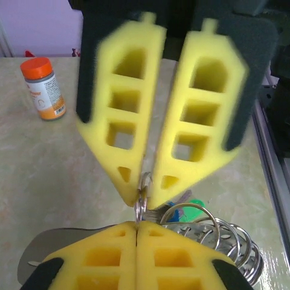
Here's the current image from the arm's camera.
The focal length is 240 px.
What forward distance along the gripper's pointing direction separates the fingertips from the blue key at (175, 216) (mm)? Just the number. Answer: 134
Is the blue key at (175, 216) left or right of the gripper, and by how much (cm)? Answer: right 4.5
